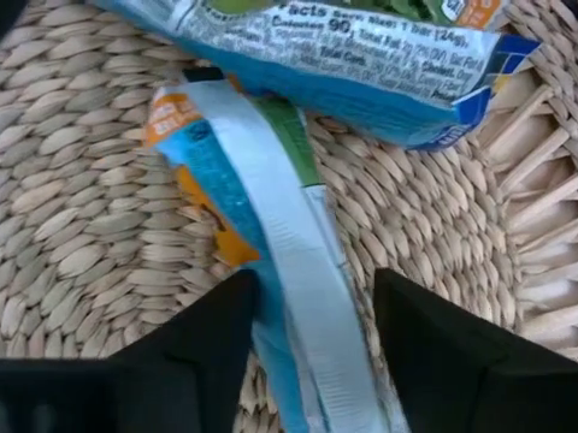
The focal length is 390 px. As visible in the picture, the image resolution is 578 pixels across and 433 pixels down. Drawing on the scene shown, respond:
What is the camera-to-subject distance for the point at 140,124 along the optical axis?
107 millimetres

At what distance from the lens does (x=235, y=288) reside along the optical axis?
91 mm

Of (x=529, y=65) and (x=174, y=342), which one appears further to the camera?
(x=529, y=65)

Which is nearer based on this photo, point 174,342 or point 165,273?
point 174,342

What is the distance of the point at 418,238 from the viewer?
0.130 m

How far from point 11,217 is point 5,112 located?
0.027m

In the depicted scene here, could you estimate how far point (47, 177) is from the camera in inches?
4.00

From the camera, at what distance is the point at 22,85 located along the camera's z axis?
0.327ft

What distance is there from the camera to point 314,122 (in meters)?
0.119

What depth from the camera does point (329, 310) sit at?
0.094 m

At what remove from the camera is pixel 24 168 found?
0.329ft

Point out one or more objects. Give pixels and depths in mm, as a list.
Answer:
- blue-and-orange granola bar (253, 206): 92 mm

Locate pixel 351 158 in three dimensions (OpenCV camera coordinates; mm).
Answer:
(19, -18, 123)

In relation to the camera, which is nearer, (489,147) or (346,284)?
(346,284)

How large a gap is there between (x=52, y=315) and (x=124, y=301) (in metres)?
0.019

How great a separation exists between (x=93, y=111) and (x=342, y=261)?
7.7 cm

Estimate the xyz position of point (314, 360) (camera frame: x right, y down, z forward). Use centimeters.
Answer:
(0.6, 3.5, 9.4)
